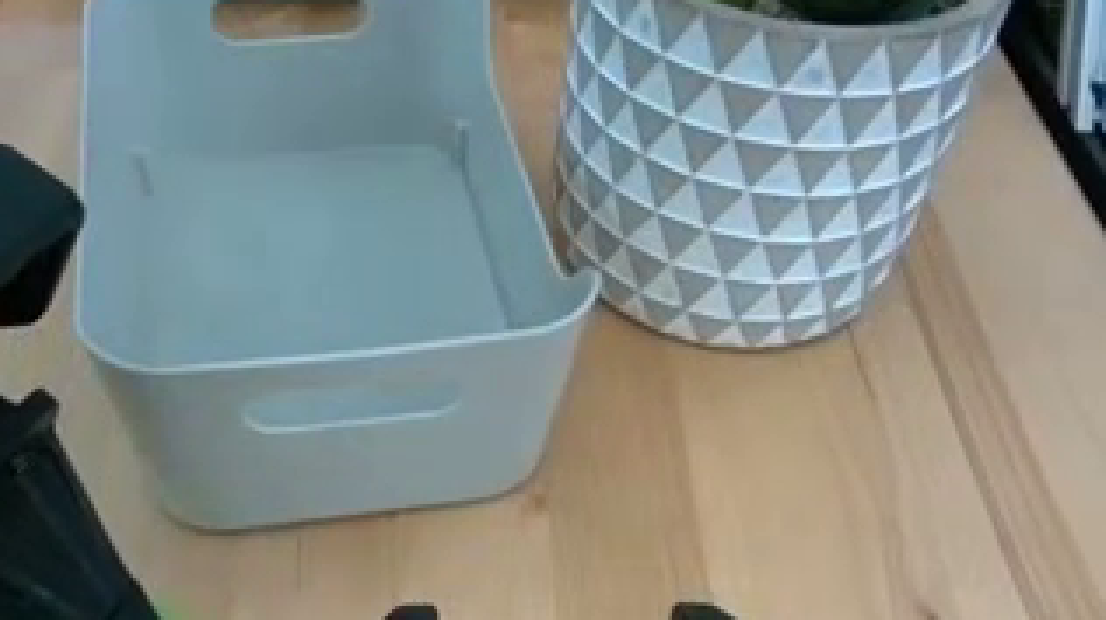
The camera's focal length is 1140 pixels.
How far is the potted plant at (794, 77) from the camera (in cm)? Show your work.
True size ≈ 12.0 cm
Edges: (568, 77), (974, 77)
Apparent size = 974 - 568 = 406 px
Distance from the camera = focal length · true size / apparent size = 1140 · 12.0 / 406 = 33.7 cm
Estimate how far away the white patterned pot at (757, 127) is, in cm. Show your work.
True size ≈ 12.0 cm
Edges: (564, 106), (942, 157)
Apparent size = √((942 - 564)² + (157 - 106)²) = 381 px
Distance from the camera = focal length · true size / apparent size = 1140 · 12.0 / 381 = 35.9 cm
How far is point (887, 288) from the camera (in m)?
0.42
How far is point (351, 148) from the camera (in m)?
0.46
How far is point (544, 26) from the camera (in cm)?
52.6
